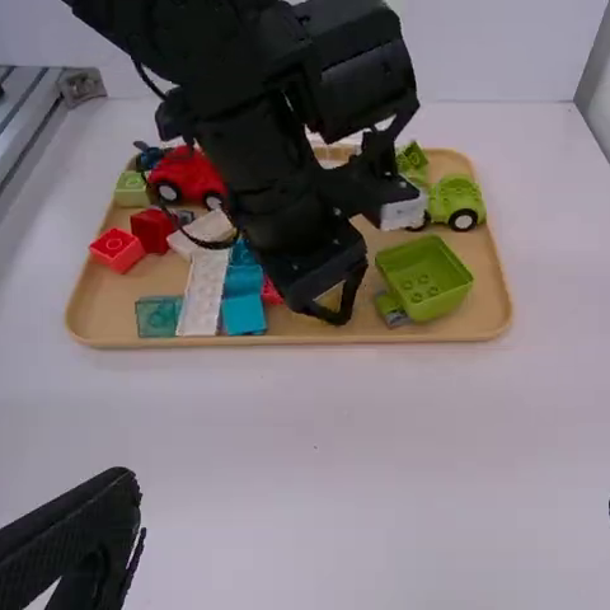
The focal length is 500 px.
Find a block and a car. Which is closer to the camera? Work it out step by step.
Block: pixel (116, 248), depth ≈ 44.0 cm
Car: pixel (184, 177), depth ≈ 49.2 cm
Comparison: 44.0 < 49.2
Closer: block
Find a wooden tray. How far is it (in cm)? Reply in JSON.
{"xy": [99, 318], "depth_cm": 42.2}
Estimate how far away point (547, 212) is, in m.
0.540
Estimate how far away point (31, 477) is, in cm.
33.9
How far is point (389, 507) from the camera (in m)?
0.339
